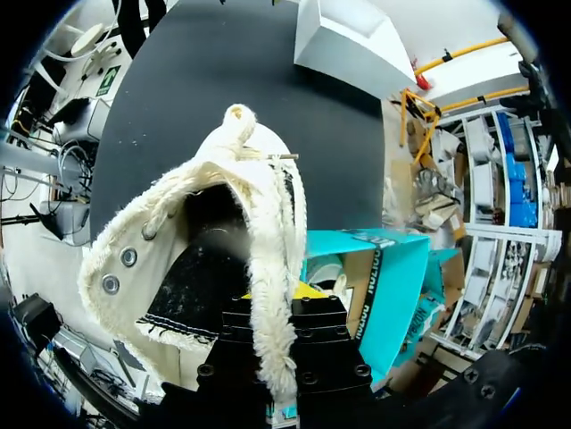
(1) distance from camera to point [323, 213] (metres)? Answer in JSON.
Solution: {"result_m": 0.386}
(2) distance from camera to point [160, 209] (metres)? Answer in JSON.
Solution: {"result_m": 0.075}
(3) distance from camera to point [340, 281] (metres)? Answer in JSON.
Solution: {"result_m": 0.329}
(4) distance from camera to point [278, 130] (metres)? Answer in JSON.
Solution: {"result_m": 0.347}
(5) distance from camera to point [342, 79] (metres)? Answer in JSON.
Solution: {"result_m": 0.387}
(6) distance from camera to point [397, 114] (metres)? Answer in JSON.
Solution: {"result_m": 1.496}
